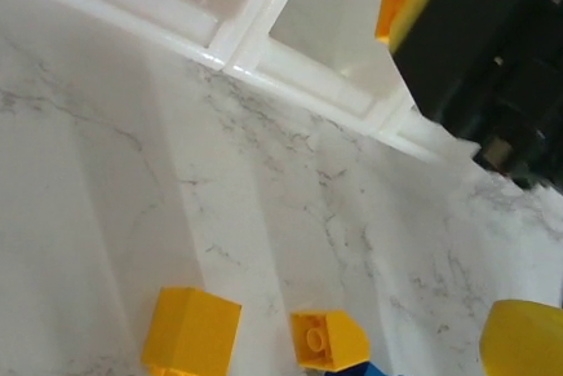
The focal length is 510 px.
If I pad the canvas so the yellow cube at pixel <191, 339> ends up centred, which side needs no padding, left or right?
right
For a vector drawn from the yellow cube at pixel <191, 339> to the yellow brick at pixel <329, 341> in image coordinates, does its horizontal component point left or right?
right
